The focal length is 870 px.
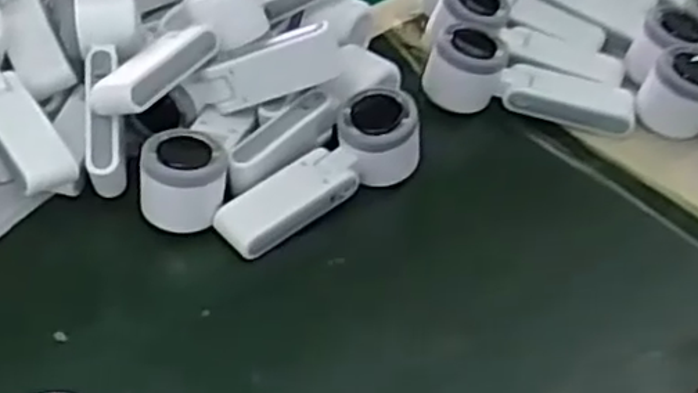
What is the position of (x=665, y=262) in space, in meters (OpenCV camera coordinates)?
(0.212, 0.044, 0.597)

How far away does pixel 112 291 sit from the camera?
0.568m

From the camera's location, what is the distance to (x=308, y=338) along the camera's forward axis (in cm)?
54.9

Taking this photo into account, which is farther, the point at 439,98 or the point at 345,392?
the point at 439,98

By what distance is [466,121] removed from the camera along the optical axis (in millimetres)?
728

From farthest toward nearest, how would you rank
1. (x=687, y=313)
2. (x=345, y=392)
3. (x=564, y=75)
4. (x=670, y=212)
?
(x=564, y=75) > (x=670, y=212) > (x=687, y=313) > (x=345, y=392)

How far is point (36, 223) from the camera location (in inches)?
23.83

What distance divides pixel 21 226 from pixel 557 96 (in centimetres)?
41.3

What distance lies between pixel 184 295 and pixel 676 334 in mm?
314

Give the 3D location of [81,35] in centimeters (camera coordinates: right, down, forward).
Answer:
(-19.6, -11.8, 63.3)

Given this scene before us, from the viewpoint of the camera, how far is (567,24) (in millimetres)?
767

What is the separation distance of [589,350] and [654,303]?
0.058m

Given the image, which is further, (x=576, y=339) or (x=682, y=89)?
(x=682, y=89)

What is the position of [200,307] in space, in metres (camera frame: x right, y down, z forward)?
(-0.097, 0.073, 0.563)

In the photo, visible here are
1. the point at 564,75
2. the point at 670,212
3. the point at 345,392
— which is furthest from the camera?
the point at 564,75

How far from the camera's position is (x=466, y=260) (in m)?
0.605

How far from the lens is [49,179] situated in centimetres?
58.8

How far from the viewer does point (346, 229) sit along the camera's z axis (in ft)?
2.049

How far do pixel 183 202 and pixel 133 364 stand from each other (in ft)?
0.396

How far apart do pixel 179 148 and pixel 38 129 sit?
100 millimetres

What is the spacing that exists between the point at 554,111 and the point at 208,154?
272 mm

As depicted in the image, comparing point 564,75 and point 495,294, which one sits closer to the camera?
point 495,294

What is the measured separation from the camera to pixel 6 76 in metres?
0.622
